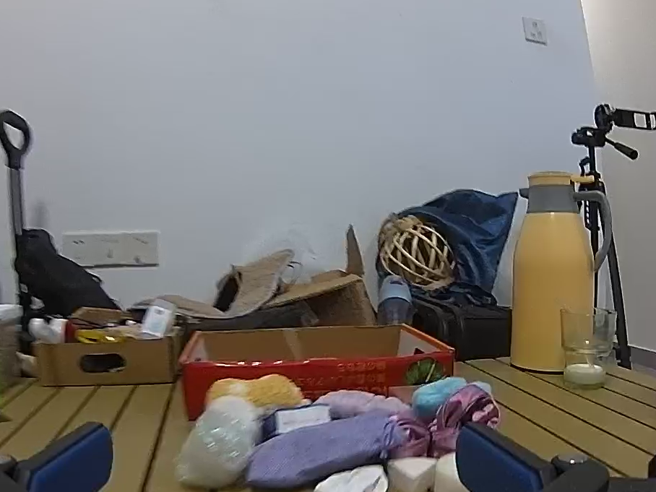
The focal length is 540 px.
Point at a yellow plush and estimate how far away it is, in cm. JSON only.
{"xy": [274, 391], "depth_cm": 57.5}
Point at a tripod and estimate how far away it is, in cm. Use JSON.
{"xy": [591, 136], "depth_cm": 120.7}
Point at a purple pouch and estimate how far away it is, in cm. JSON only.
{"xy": [302, 456], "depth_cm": 43.9}
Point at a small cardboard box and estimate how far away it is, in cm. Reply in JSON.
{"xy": [322, 361], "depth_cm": 62.6}
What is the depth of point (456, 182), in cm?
147.1
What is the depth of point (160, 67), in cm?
135.1
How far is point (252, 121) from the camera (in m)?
1.39
